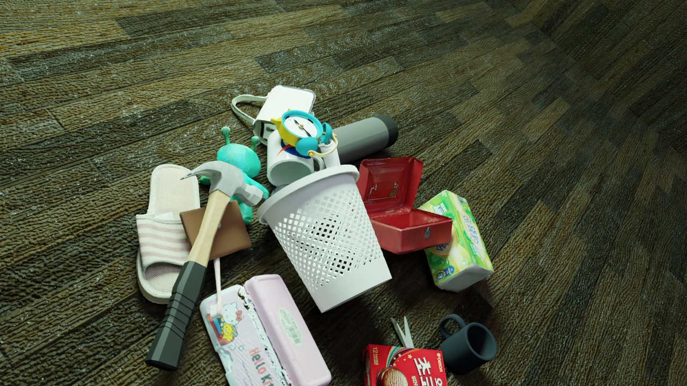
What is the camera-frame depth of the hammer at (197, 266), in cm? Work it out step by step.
Opposite edges: (239, 169), (145, 361)
Physical span across the line of sight ~ 32.2 cm
Span in the image = sqrt((239 - 145)**2 + (361 - 169)**2) = 214 px
Focal length ~ 490 px
Depth = focal length * physical span / span in the image = 490 * 32.2 / 214 = 73.7 cm
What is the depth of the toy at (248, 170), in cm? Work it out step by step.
Opposite edges: (224, 126), (248, 224)
Physical span across the line of sight ~ 18.8 cm
Span in the image = sqrt((248 - 224)**2 + (224 - 126)**2) = 101 px
Depth = focal length * physical span / span in the image = 490 * 18.8 / 101 = 91.2 cm
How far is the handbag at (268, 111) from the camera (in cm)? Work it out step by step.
Opposite edges: (253, 134), (312, 91)
Physical span across the line of sight ~ 15.9 cm
Span in the image = sqrt((312 - 253)**2 + (134 - 91)**2) = 73 px
Depth = focal length * physical span / span in the image = 490 * 15.9 / 73 = 106.7 cm
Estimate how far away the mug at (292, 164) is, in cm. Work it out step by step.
Opposite edges: (277, 130), (277, 187)
Physical span across the line of sight ~ 11.5 cm
Span in the image = 187 - 130 = 57 px
Depth = focal length * physical span / span in the image = 490 * 11.5 / 57 = 98.9 cm
